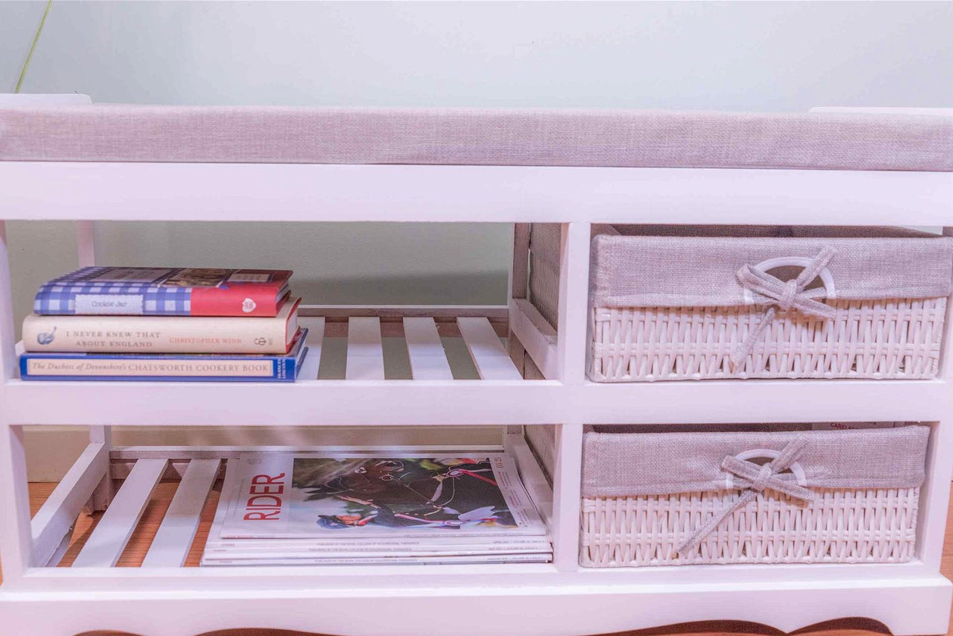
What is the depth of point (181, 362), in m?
0.87
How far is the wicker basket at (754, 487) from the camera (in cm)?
92.6
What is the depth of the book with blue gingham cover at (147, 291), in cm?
86.6
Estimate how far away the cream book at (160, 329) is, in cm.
86.1
